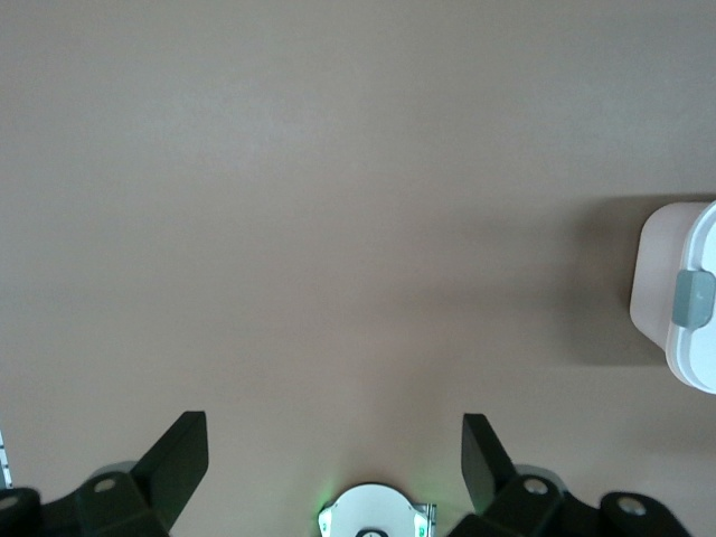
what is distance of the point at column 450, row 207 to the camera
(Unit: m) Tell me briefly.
0.622 meters, roughly.
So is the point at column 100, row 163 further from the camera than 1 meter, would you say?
no
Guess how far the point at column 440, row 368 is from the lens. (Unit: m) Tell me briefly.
0.682 meters, roughly.
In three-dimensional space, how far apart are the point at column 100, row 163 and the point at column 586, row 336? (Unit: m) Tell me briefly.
0.770 meters
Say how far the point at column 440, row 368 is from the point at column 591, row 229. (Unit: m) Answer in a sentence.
They're about 0.303 meters apart.
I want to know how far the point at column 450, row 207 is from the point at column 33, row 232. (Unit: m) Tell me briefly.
Somewhere around 0.631 meters.
